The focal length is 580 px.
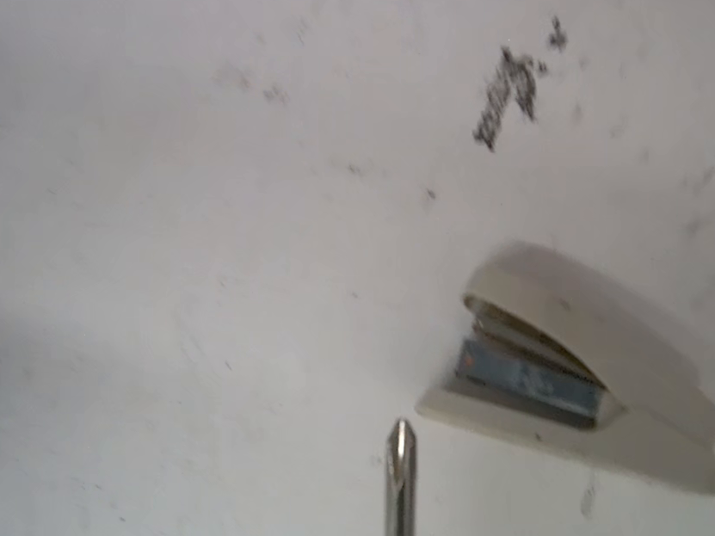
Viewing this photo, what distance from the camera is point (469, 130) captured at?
0.257 meters

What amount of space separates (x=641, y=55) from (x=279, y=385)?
21.0 cm

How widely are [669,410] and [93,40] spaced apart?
295mm

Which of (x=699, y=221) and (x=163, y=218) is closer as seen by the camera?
(x=699, y=221)

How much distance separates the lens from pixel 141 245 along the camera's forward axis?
26.2 centimetres

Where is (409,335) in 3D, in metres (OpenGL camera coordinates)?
(0.022, -0.026, -0.238)

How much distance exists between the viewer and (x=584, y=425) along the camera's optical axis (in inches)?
7.71

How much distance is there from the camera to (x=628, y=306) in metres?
0.229

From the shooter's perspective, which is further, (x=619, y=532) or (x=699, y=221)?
(x=699, y=221)

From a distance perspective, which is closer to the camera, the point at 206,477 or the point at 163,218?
the point at 206,477

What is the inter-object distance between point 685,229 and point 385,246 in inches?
4.96

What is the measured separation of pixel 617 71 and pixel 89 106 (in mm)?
244

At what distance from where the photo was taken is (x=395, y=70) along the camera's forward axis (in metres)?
0.269

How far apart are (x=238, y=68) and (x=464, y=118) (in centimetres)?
10.8

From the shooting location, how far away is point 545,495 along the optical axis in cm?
21.6

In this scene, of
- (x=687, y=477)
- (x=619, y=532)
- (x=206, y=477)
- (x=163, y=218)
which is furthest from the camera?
(x=163, y=218)

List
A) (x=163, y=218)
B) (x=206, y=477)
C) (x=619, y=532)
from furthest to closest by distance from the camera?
(x=163, y=218)
(x=206, y=477)
(x=619, y=532)

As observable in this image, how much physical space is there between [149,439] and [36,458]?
47 mm

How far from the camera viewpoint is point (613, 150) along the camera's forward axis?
247 millimetres

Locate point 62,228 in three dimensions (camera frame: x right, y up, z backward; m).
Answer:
(-0.130, 0.016, -0.269)

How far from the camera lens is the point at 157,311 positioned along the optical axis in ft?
0.831

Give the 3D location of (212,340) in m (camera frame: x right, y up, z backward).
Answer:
(-0.060, -0.029, -0.247)

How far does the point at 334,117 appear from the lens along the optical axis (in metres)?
0.267
